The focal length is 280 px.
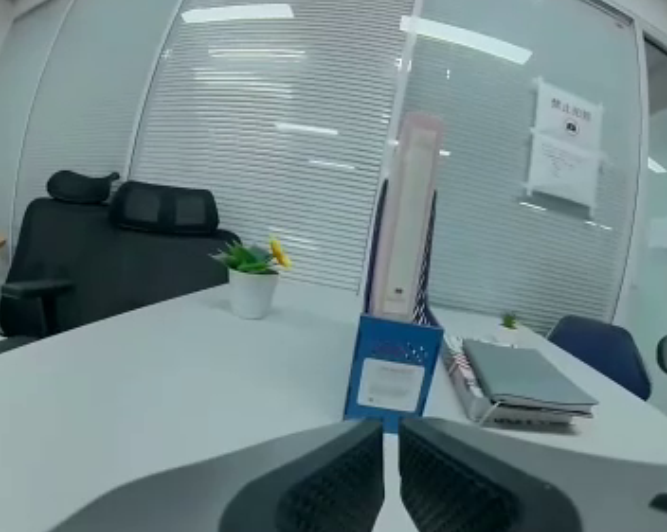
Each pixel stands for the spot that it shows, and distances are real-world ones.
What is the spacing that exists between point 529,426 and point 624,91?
150.8cm

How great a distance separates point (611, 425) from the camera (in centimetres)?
25.6

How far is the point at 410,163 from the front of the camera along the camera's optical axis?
0.807 feet

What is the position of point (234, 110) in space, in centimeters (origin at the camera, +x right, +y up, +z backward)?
(-39.2, 58.8, -102.6)

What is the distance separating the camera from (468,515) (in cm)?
5.7

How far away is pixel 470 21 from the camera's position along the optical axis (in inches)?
33.77

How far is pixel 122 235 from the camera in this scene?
870 mm

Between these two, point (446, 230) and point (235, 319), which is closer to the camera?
point (235, 319)

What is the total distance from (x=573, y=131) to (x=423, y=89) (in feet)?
2.015

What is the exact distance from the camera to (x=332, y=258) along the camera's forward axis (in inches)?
39.43

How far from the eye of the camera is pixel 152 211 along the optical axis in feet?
3.009

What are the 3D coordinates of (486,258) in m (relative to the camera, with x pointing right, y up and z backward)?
(0.545, 0.032, -0.931)

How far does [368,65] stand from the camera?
934 millimetres

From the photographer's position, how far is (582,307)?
880mm

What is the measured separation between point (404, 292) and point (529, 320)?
96.9 centimetres

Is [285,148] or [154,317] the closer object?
[154,317]

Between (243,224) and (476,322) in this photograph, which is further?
(243,224)

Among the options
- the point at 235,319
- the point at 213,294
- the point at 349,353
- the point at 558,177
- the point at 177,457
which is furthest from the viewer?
the point at 558,177

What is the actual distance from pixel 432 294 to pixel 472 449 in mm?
958

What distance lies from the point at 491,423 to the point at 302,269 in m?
0.815

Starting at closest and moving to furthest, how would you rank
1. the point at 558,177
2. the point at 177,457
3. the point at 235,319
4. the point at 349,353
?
1. the point at 177,457
2. the point at 349,353
3. the point at 235,319
4. the point at 558,177

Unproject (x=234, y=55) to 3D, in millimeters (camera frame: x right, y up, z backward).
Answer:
(-425, 838, -1012)

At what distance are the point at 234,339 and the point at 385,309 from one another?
316 millimetres
